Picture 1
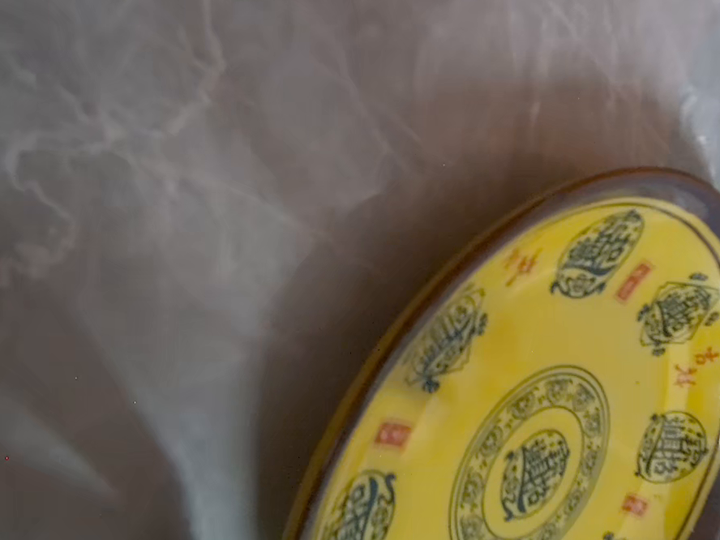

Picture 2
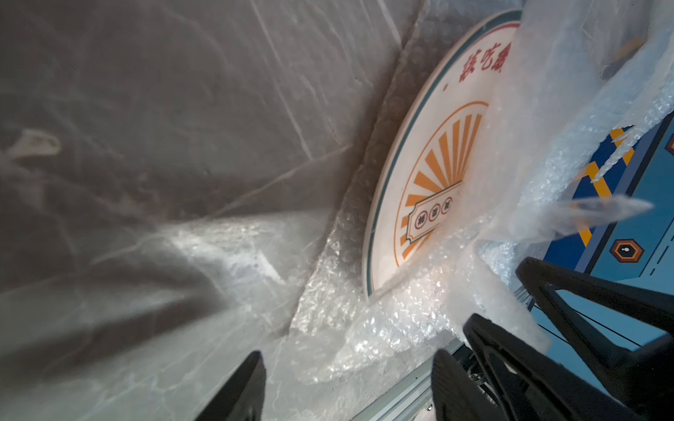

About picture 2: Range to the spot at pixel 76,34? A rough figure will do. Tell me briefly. 59 mm from the camera.
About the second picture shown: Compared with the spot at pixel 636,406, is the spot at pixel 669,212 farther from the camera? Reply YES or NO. YES.
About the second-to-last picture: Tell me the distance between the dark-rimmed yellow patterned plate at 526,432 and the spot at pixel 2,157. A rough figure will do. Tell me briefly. 120 mm
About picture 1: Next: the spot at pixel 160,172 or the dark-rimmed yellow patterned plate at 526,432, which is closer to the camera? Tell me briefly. It looks like the spot at pixel 160,172 is nearer.
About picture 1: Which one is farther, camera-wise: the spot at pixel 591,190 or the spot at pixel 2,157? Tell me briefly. The spot at pixel 591,190 is farther.
